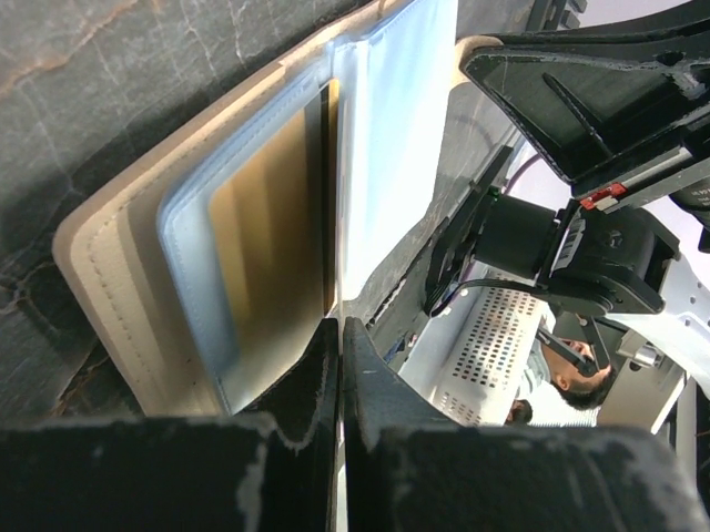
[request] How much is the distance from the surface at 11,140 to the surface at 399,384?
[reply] 7.3 cm
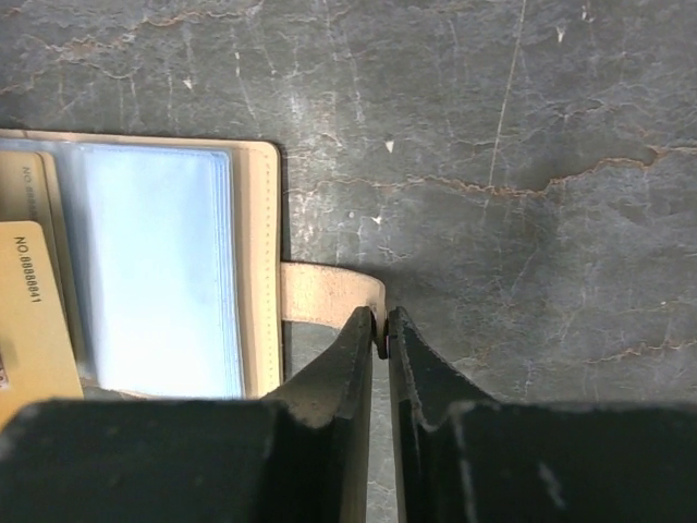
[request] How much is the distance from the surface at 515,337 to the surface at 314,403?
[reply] 9.6 cm
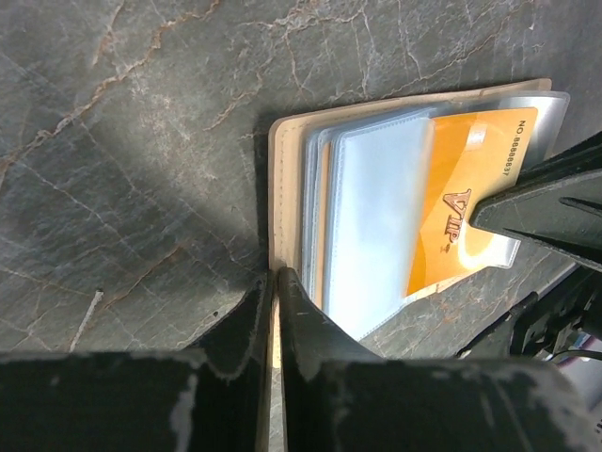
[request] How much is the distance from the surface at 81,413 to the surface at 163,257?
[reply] 9.7 cm
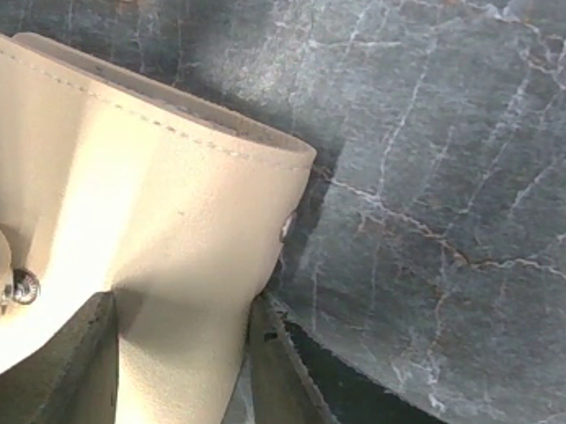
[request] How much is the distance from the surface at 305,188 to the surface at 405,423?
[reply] 7.0 cm
